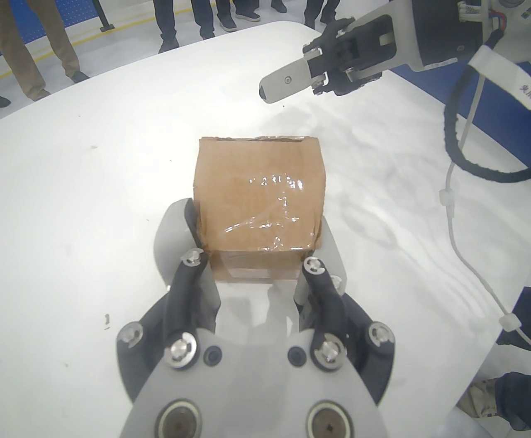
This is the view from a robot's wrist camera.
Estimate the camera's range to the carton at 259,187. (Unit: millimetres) 112 mm
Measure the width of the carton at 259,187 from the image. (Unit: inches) 2.8 in
